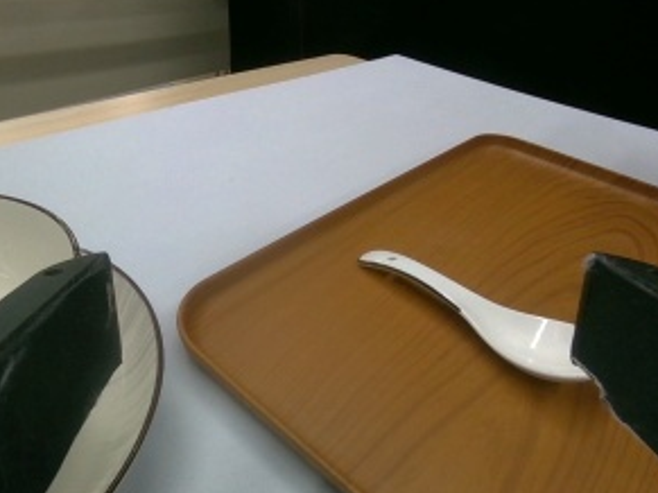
**Question:** What's the range from the camera to the spoon at column 480, row 308?
1) 136 millimetres 2) 73 millimetres 3) 464 millimetres 4) 251 millimetres
**Answer:** 4

**Question:** What's the range from the camera to the spot at column 561, row 107?
1) 158 millimetres 2) 608 millimetres 3) 310 millimetres 4) 81 millimetres
**Answer:** 2

**Question:** What's the range from the camera to the spot at column 55, row 245?
1) 168 millimetres 2) 247 millimetres
**Answer:** 1

**Question:** What's the range from the camera to the spot at column 39, row 401?
1) 129 millimetres 2) 63 millimetres 3) 90 millimetres 4) 44 millimetres
**Answer:** 2

**Question:** What's the range from the camera to the spot at column 39, row 462?
1) 64 millimetres 2) 37 millimetres 3) 109 millimetres 4) 22 millimetres
**Answer:** 1

